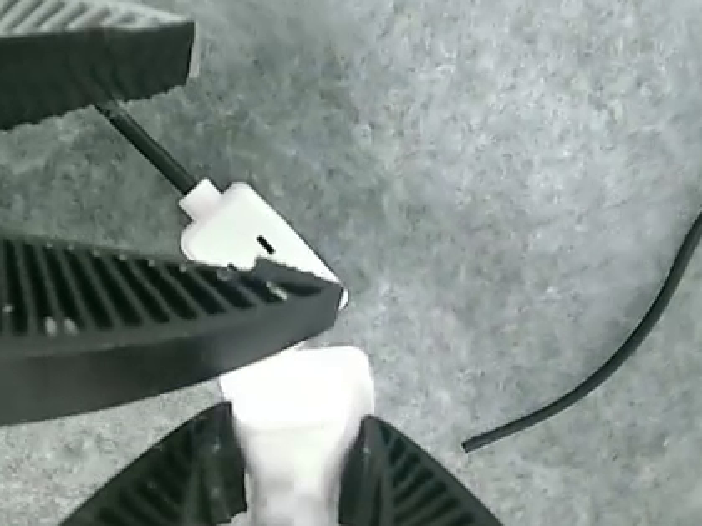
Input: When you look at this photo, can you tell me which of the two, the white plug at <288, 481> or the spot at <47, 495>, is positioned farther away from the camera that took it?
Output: the spot at <47, 495>
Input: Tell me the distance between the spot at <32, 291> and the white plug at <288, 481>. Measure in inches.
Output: 1.9 inches
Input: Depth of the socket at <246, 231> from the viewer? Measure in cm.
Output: 22.6 centimetres
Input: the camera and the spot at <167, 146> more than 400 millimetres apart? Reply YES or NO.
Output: NO
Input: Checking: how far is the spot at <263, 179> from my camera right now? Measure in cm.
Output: 24.4 centimetres
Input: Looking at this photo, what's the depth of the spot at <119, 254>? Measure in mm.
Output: 107 millimetres
